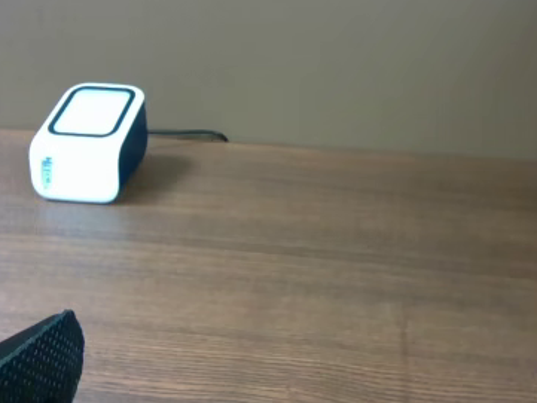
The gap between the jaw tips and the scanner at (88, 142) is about 44.0 centimeters.
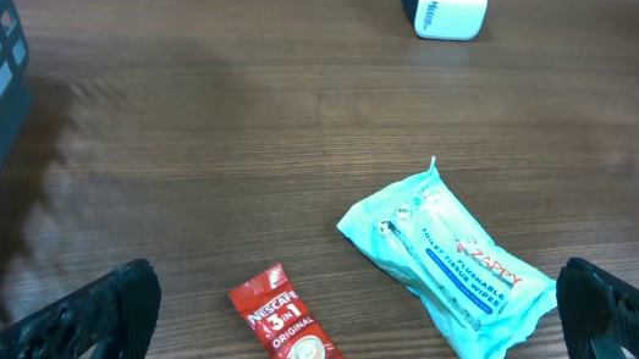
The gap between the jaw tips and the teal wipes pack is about 15.8 centimeters.
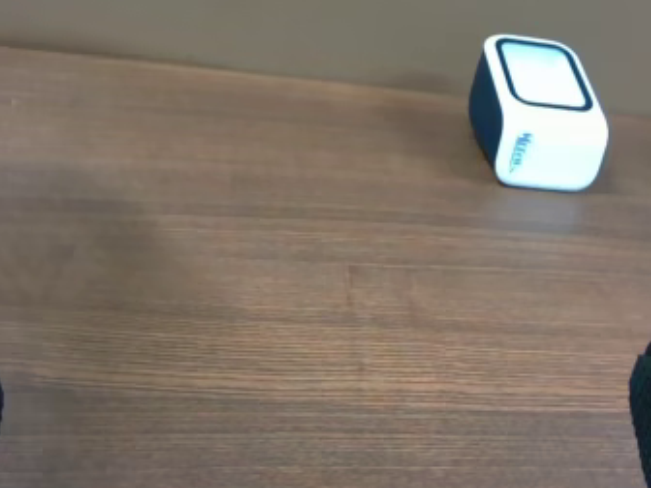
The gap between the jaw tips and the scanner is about 43.4 centimeters.
